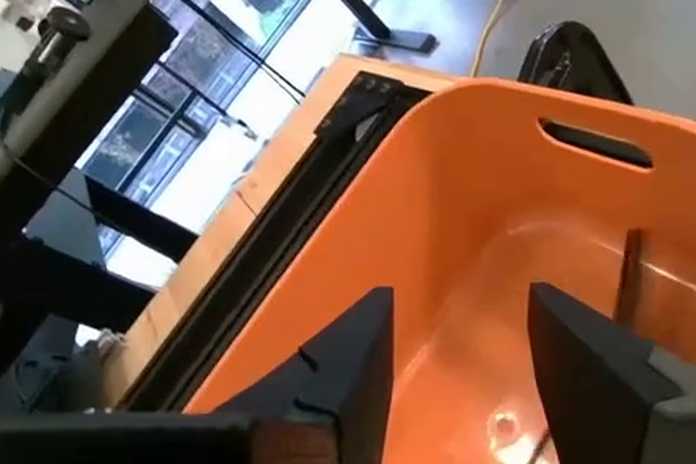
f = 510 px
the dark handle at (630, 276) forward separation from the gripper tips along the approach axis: 0.08 meters.
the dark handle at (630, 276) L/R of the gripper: Right.
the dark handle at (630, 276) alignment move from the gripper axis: Right: 0.07 meters, down: 0.03 meters.
